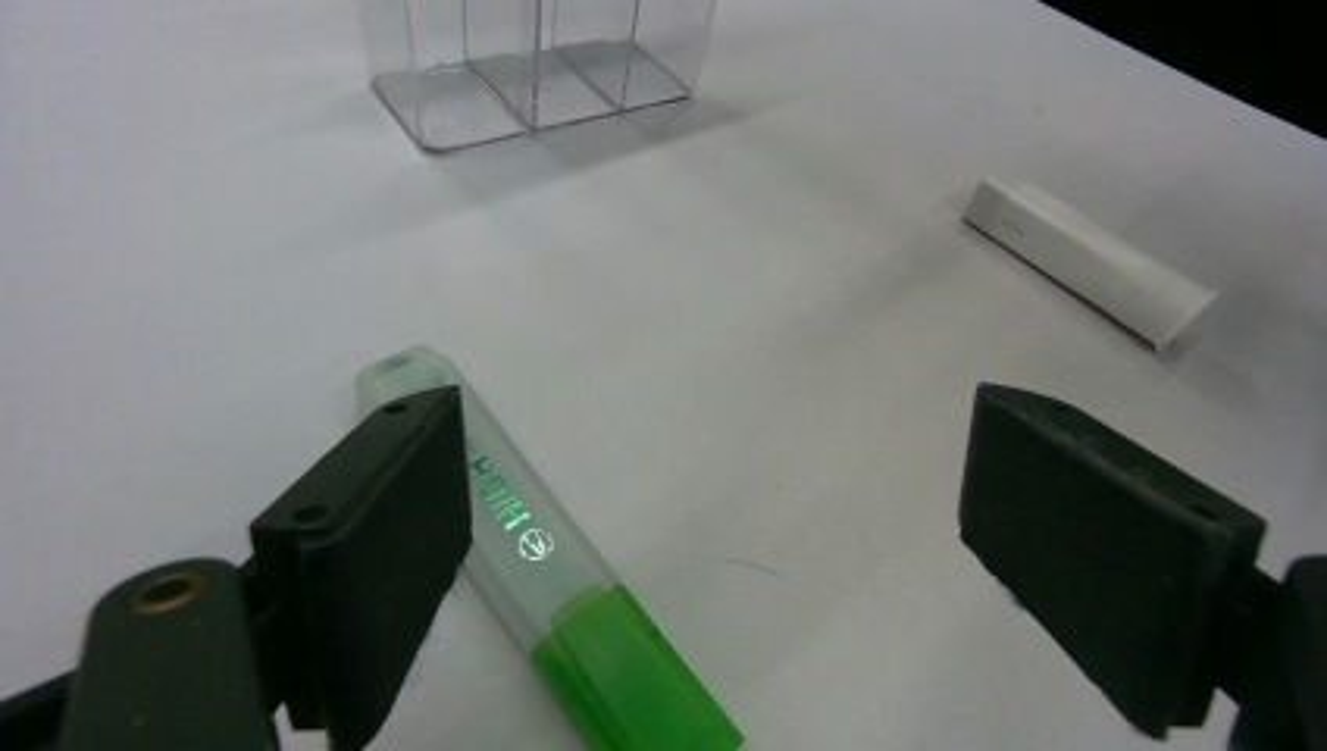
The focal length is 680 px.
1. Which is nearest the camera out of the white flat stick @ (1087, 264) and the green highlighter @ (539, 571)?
The green highlighter
